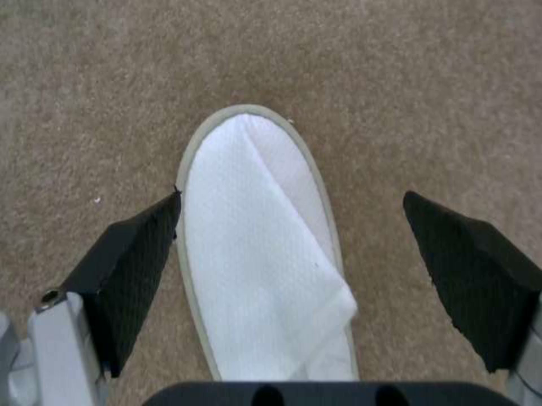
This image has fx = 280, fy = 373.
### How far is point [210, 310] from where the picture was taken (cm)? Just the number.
20.0

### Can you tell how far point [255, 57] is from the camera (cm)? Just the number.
23.8

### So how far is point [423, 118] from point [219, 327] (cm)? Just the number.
22.2

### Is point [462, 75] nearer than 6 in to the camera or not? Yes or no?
No

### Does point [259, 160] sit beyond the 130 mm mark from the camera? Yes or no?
Yes

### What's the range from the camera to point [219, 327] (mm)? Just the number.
197

